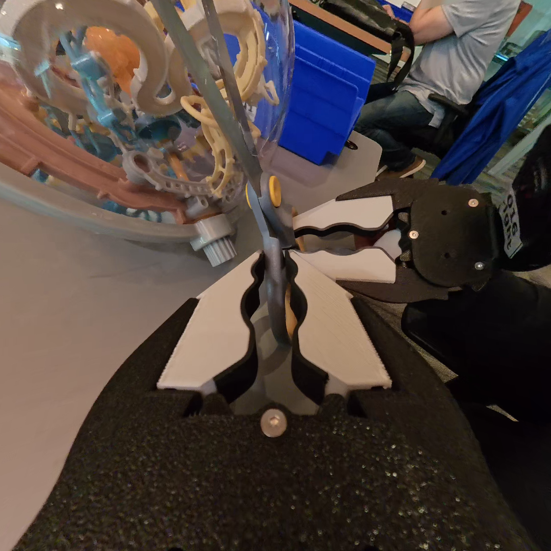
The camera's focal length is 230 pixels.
depth to the grey table @ (74, 313): 14.8 centimeters
depth at the surface at (345, 370): 6.7 centimeters
the surface at (378, 75) z-depth: 365.1 centimeters
viewer distance to the surface at (412, 321): 32.9 centimeters
distance the surface at (345, 370) to the grey table @ (74, 313): 17.0 centimeters
farther object (the surface at (168, 236) | the surface at (493, 195)): the surface at (493, 195)
